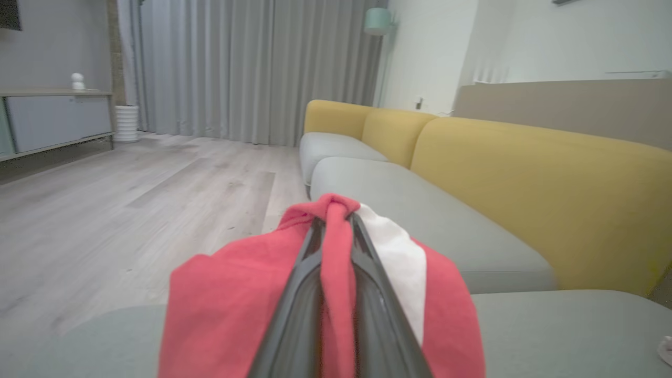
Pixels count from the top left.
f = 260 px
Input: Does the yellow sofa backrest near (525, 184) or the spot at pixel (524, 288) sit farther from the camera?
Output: yellow sofa backrest near (525, 184)
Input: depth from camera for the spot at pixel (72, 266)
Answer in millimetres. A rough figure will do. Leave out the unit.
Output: 860
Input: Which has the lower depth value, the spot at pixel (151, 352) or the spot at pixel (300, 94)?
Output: spot at pixel (151, 352)
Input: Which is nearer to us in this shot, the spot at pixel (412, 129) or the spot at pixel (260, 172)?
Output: spot at pixel (412, 129)
